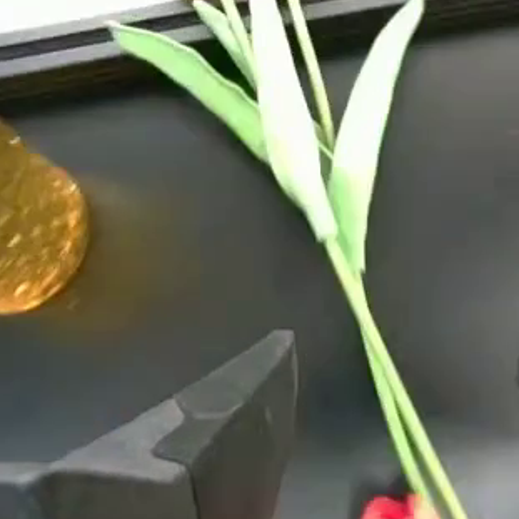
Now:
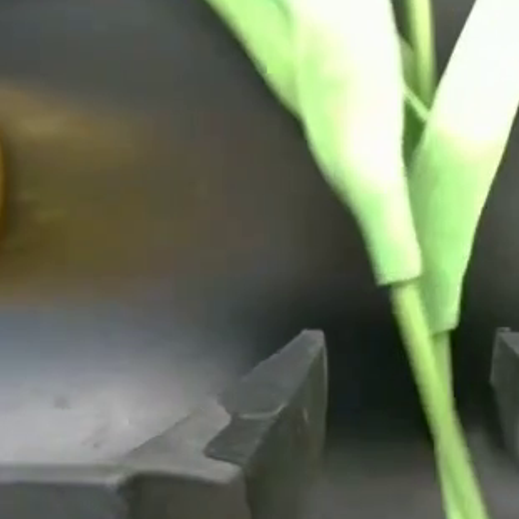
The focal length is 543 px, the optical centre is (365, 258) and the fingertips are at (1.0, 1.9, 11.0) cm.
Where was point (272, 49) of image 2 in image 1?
[249, 128]
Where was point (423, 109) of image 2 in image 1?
[329, 152]
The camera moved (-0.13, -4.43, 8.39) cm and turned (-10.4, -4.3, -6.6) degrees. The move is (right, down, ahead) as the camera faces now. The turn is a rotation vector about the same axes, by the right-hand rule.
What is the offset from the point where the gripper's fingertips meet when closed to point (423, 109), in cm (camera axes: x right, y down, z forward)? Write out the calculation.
Match in image 1: (329, 152)
Lens distortion: small
With the camera's turn undone = (329, 152) rotated by (10.4, 4.3, 6.6) degrees = (388, 44)
Shift in y = 44 - 109 = -65 px
Pixels from centre = 44 - 258 = -214 px
Depth = (focal length * move down - pixels from centre * move ahead) / shift = (543 * (-4.43) - (-214) * 8.39) / (-65) = (-2405.49 - (-1795.46)) / (-65) = -610.03 / (-65) = 9.4 cm
Right of the camera = (x - centre x) * depth / focal length = (423 - 365) * 9.4 / 543 = 1.0 cm
Down from the camera = (y - centre y) * depth / focal length = (109 - 258) * 9.4 / 543 = -2.6 cm
From the fingertips = (right, down, depth) - fingertips = (1.0, -2.6, 9.4) - (1.0, 1.9, 11.0) = (0.0, -4.5, -1.6) cm
Between the fingers? no
